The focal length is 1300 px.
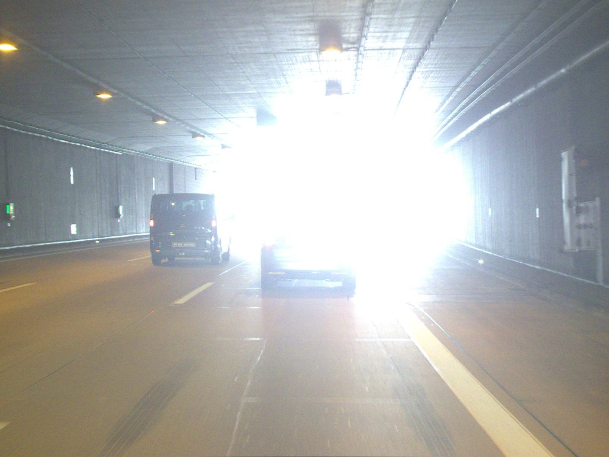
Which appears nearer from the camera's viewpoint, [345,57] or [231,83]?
[345,57]

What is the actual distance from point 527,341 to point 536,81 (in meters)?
15.0

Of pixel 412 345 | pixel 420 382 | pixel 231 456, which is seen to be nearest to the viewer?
pixel 231 456

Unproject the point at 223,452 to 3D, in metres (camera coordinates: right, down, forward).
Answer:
(-0.53, 1.43, 8.43)

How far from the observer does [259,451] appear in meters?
8.39

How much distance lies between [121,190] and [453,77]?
3004 cm

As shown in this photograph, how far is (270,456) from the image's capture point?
26.8 feet

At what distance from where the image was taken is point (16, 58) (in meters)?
29.1

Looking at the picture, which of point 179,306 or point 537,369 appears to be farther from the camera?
point 179,306

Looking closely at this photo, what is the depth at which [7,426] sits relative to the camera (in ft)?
30.6

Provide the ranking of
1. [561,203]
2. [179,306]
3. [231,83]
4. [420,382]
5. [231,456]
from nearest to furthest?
1. [231,456]
2. [420,382]
3. [179,306]
4. [561,203]
5. [231,83]

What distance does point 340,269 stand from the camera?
22894 millimetres

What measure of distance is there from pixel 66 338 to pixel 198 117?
34060 mm

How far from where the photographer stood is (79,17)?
76.8 feet

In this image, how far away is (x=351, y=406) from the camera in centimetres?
1025

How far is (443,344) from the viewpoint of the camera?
15.2 meters

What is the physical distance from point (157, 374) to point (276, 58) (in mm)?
19182

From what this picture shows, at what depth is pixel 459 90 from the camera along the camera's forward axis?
40.7 metres

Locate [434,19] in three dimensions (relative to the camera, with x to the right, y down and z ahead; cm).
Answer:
(249, -398, 2504)

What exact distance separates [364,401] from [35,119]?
36.5 meters

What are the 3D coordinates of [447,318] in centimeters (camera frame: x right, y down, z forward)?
(210, 130, 1908)

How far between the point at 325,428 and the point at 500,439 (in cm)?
123

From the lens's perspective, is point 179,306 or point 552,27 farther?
point 552,27
